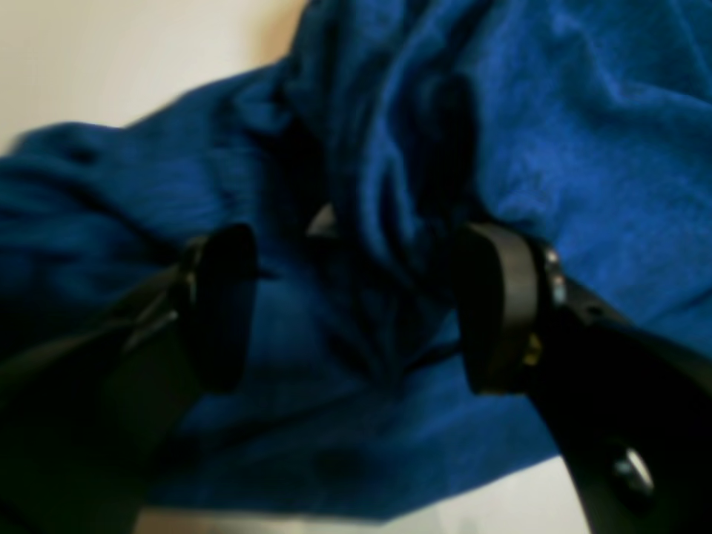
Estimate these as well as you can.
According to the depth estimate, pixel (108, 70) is 0.151m from the camera.
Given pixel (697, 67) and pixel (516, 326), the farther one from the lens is pixel (697, 67).
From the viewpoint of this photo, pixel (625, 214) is 0.134m away.
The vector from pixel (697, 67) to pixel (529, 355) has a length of 0.135m.
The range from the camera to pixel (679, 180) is 0.135m.
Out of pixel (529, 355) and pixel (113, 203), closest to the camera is pixel (529, 355).
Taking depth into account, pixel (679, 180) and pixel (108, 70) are 0.208m apart.
